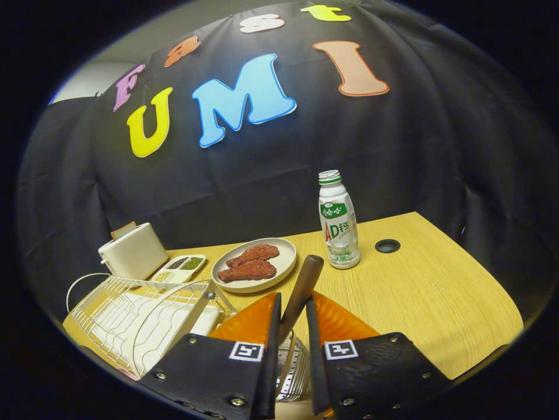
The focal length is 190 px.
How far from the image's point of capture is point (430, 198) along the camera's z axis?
465mm

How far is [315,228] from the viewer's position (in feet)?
1.822

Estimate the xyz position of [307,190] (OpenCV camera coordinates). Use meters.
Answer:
(0.077, -0.063, 0.527)

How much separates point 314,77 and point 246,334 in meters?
0.622

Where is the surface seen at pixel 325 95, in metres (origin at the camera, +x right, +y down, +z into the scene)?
(0.119, -0.365, 0.429)

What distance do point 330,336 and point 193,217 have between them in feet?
2.182

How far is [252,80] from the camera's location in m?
0.454

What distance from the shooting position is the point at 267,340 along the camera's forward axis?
73 mm

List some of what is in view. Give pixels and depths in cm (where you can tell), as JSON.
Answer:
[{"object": "metal mesh basket", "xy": [295, 374]}, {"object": "upright drink bottle", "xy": [338, 221], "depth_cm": 29.6}, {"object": "white toaster", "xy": [133, 252], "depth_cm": 44.0}, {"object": "orange plate", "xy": [342, 324], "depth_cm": 8.4}, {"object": "white wire dish rack", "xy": [138, 321]}, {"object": "spoon", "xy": [302, 286], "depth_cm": 11.3}]

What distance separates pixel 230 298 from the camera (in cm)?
32.1

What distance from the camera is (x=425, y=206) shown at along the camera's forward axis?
47.6 cm

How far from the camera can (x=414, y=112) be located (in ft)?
1.271

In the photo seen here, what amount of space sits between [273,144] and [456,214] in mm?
681

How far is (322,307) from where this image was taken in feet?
0.347

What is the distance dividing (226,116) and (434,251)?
0.674 metres

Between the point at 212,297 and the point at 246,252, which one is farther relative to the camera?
the point at 246,252

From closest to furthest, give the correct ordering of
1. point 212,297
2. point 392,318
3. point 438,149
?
point 392,318
point 212,297
point 438,149

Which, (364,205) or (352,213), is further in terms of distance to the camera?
(364,205)
